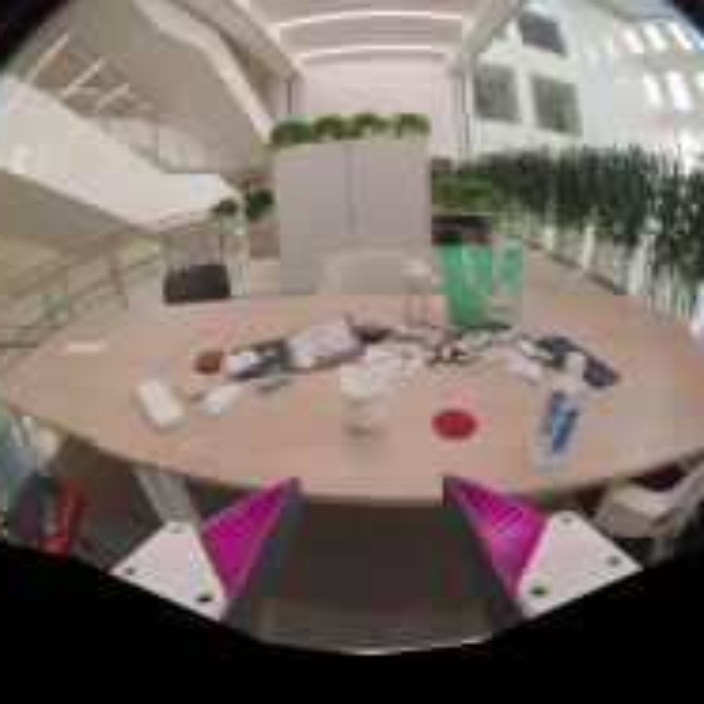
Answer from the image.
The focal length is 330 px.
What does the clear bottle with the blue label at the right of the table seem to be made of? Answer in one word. Plastic
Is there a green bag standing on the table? Yes, a green bag is standing toward the back of the table.
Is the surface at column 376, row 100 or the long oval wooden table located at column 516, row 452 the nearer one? The long oval wooden table located at column 516, row 452.
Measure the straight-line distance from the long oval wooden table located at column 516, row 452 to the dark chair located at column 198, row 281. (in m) Around 1.89 meters.
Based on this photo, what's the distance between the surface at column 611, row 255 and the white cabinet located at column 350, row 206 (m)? Around 2.85 meters.
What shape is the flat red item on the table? The flat red item is round.
